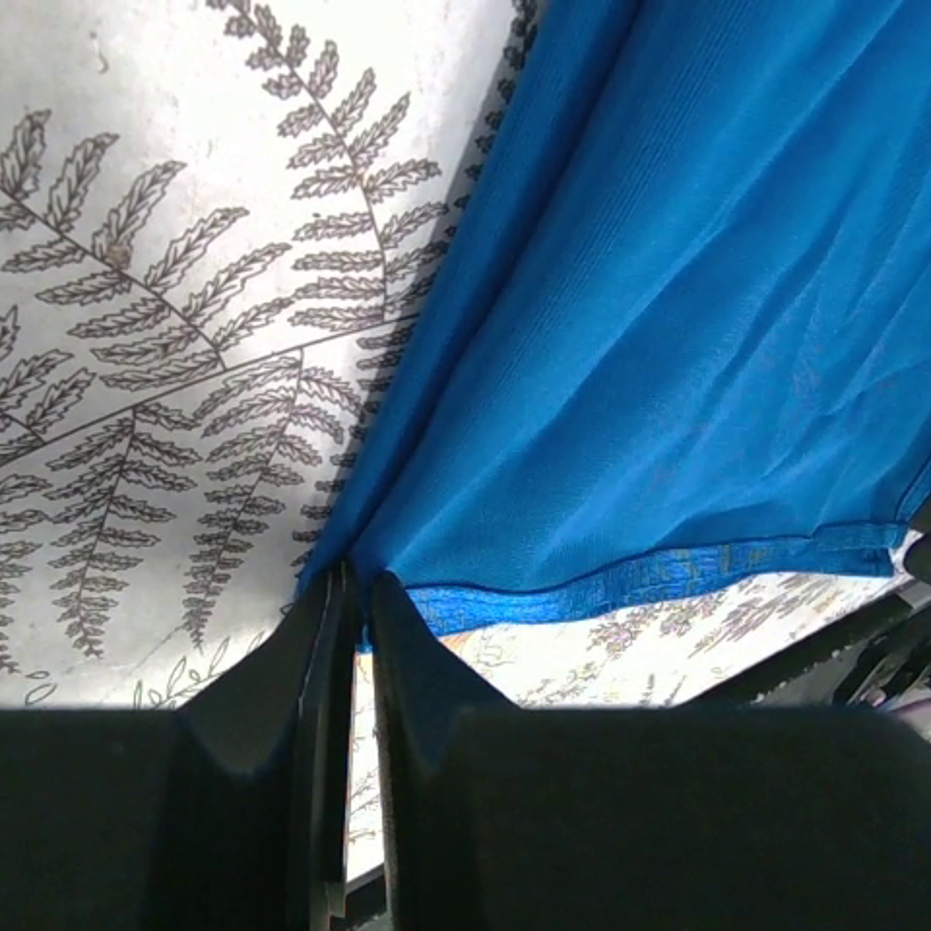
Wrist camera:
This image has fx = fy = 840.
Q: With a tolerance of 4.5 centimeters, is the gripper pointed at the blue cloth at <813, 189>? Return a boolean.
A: False
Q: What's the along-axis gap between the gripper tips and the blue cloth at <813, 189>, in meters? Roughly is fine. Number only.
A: 0.06
